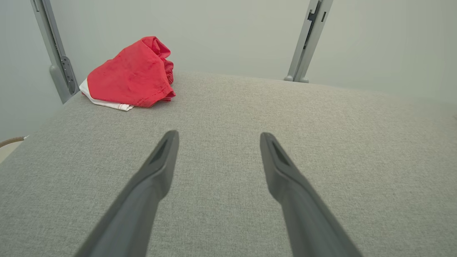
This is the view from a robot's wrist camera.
**Question:** please estimate depth for the red cloth at pixel (131, 81)
[A] 37 cm
[B] 25 cm
[C] 17 cm
[D] 12 cm
**Answer:** A

**Question:** How wide is the red cloth at pixel (131, 81) from the gripper's point of view?
[A] 10 cm
[B] 17 cm
**Answer:** B

